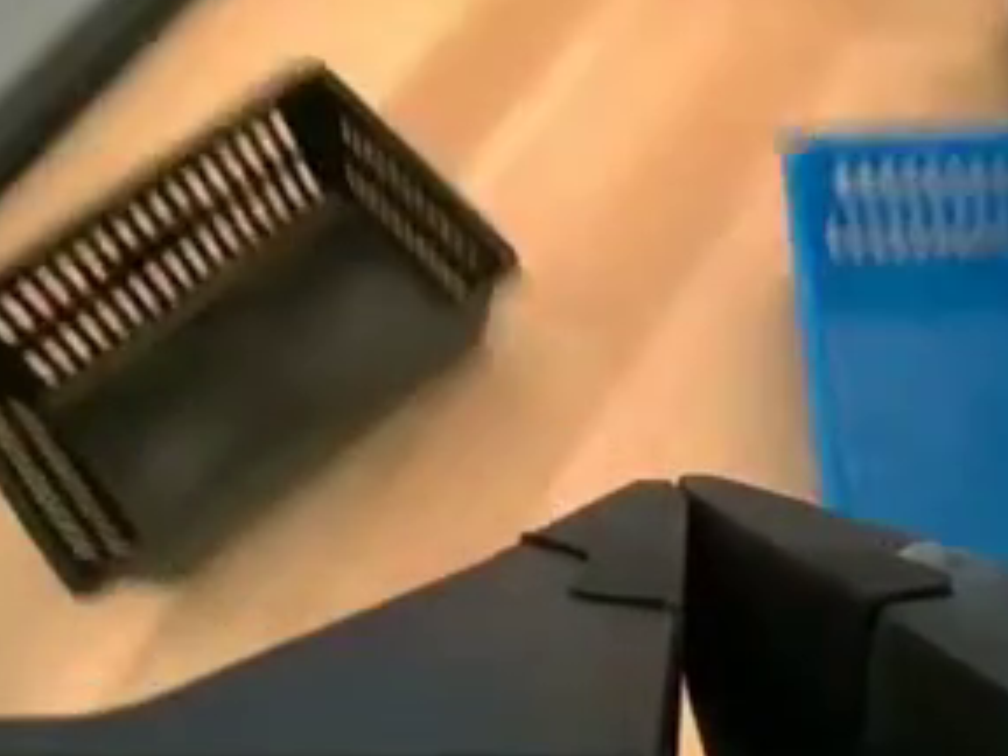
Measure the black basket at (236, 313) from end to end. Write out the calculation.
Physical size ≈ 16.6 cm
Opposite edges: (0, 482), (443, 182)
Size in the image = √((443 - 0)² + (482 - 182)²) = 535 px
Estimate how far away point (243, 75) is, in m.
0.471
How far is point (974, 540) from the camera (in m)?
0.362
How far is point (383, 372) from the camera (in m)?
0.396
